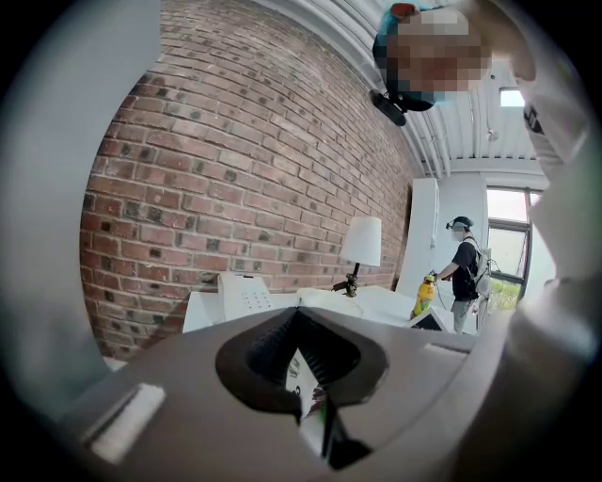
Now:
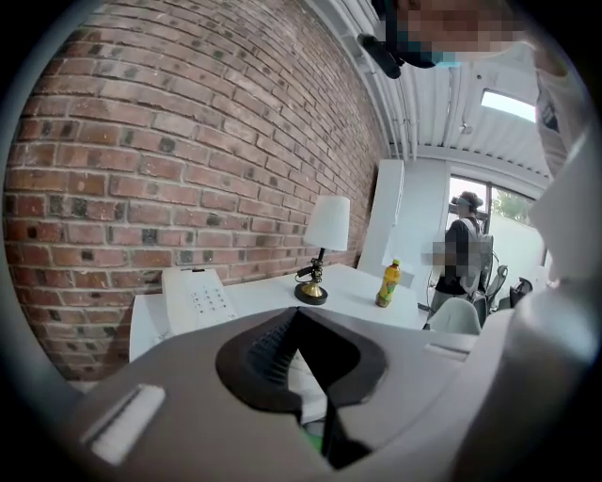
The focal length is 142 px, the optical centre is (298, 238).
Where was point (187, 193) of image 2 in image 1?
[245, 214]
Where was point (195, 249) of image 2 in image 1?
[247, 258]
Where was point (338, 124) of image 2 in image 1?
[367, 151]
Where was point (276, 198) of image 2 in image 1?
[315, 220]
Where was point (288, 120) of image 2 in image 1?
[323, 153]
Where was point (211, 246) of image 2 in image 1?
[260, 257]
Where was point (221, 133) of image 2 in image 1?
[271, 167]
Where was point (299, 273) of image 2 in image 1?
[335, 287]
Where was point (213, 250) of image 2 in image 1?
[261, 261]
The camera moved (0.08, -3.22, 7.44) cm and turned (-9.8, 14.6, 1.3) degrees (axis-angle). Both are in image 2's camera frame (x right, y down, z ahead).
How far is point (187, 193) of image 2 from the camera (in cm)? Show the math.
Same point in image 1: (245, 214)
Lens distortion: too large to triangulate
Depth by eye: about 31.6 cm
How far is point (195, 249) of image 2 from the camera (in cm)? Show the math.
Same point in image 1: (247, 258)
Lens distortion: too large to triangulate
Depth by eye: about 36.5 cm
